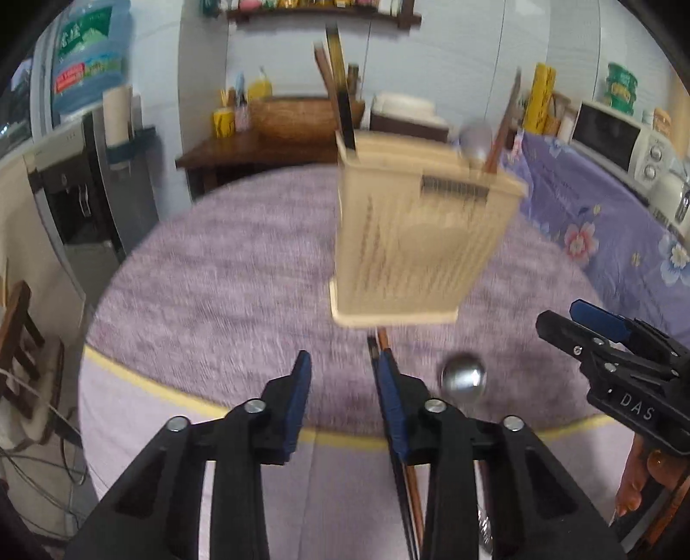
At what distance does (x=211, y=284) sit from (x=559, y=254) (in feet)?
1.909

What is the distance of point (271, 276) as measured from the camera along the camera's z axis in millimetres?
281

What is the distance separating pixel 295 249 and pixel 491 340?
0.250m

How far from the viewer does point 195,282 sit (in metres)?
0.263

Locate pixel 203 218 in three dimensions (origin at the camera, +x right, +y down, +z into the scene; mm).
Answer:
(-220, -110, 357)

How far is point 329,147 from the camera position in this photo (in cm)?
67.7

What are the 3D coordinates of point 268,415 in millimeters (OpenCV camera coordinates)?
(-25, 40, 75)

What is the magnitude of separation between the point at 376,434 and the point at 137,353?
0.744 ft

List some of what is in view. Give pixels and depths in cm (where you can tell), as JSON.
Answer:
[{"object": "water dispenser", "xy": [90, 181]}, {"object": "metal spoon", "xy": [463, 379], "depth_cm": 19.4}, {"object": "purple round table", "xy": [215, 280], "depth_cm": 26.8}, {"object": "wooden side table", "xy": [242, 150], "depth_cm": 64.8}, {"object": "beige slotted utensil holder", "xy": [409, 241], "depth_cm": 18.0}, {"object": "microwave", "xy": [611, 138]}]

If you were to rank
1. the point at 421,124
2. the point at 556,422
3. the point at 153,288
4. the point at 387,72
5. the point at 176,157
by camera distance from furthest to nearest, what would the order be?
the point at 387,72
the point at 176,157
the point at 421,124
the point at 153,288
the point at 556,422

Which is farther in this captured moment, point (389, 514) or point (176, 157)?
point (176, 157)

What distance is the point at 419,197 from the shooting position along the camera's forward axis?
0.509ft

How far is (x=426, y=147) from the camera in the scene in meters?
0.194

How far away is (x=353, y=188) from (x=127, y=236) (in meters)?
0.854

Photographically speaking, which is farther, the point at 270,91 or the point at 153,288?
the point at 270,91

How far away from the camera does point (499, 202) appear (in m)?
0.159

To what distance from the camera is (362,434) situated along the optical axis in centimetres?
17.3

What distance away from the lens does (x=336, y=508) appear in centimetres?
13.1
